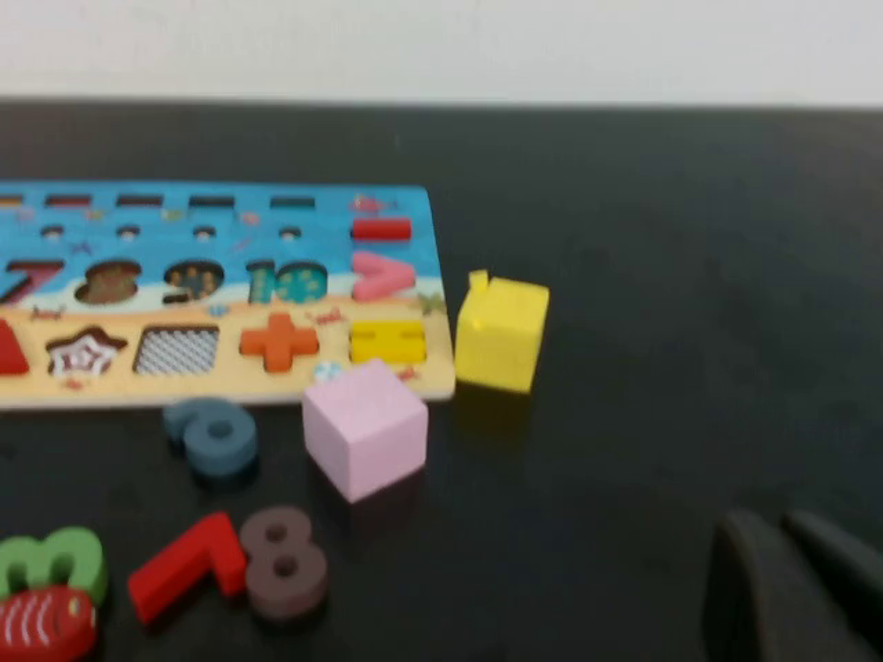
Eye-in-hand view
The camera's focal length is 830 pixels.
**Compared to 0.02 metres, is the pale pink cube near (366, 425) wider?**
yes

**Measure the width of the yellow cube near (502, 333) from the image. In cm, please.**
3.3 centimetres

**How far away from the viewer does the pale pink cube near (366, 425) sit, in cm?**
27.0 centimetres

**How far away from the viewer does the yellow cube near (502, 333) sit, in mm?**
321 millimetres

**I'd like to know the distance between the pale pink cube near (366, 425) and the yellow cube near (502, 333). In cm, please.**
7.7 centimetres

